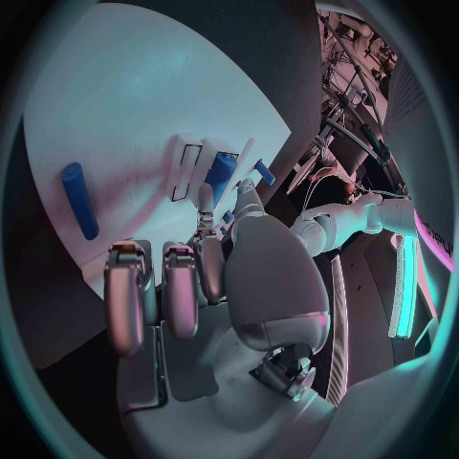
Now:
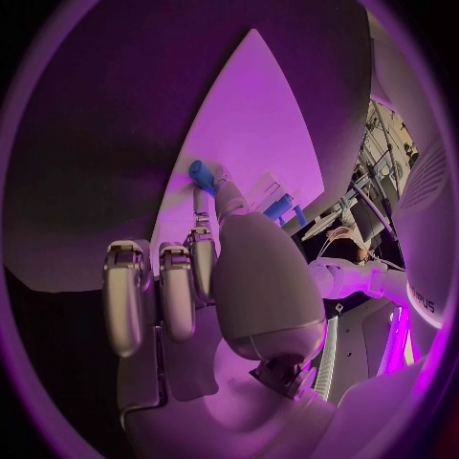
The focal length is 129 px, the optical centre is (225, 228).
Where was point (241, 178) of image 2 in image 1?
[135, 169]
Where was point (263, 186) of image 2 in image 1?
[178, 161]
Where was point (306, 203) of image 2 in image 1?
[273, 156]
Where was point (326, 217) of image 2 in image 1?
[306, 163]
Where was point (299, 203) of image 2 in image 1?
[261, 158]
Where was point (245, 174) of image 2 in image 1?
[137, 161]
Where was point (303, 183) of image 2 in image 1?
[254, 130]
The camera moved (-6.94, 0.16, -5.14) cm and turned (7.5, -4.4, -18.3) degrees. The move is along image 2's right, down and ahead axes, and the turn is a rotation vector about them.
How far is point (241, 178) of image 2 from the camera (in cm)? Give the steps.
Same point in image 1: (135, 169)
Lens distortion: too large to triangulate
Depth ≈ 14.5 cm
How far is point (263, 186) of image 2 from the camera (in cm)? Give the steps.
Same point in image 1: (178, 161)
Lens distortion: too large to triangulate
Depth ≈ 16.4 cm
